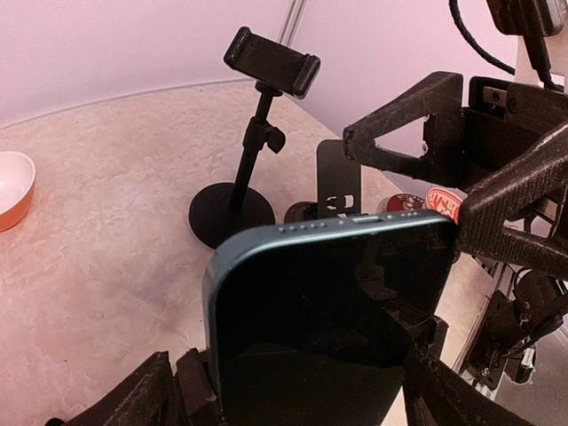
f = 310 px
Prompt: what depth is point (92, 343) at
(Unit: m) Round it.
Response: 0.24 meters.

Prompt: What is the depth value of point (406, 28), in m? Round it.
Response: 0.53 meters.

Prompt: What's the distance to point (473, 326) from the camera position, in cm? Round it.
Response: 40 centimeters.

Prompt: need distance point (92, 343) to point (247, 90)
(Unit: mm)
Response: 614 millimeters.

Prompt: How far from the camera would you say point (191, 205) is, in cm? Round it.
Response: 39 centimeters.

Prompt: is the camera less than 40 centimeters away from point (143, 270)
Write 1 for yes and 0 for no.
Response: 1

